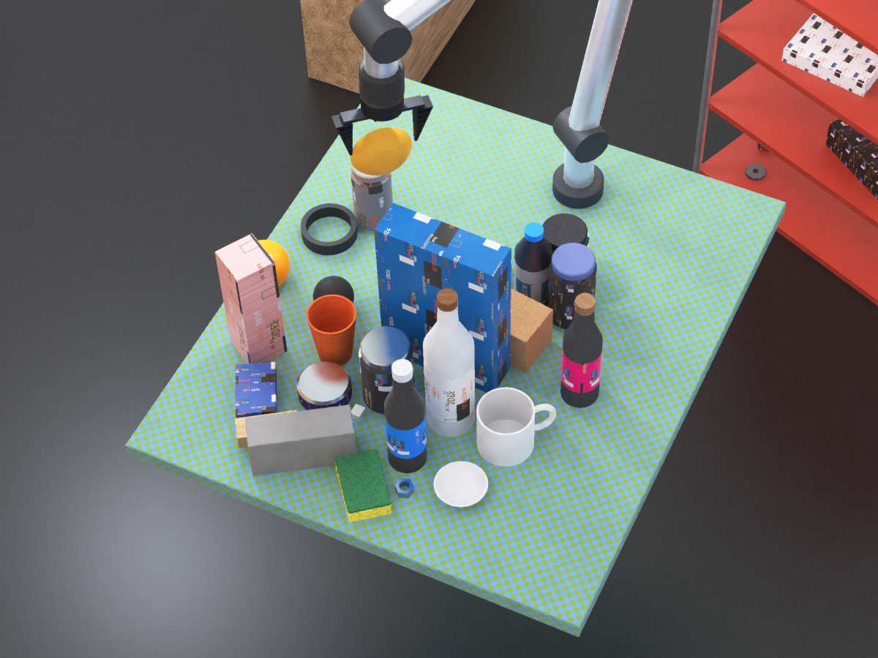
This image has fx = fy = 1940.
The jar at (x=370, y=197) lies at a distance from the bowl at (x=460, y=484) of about 2 feet.
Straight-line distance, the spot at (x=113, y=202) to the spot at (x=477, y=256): 6 feet.
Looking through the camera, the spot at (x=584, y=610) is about 9 feet away.
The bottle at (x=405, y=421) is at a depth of 9 feet.
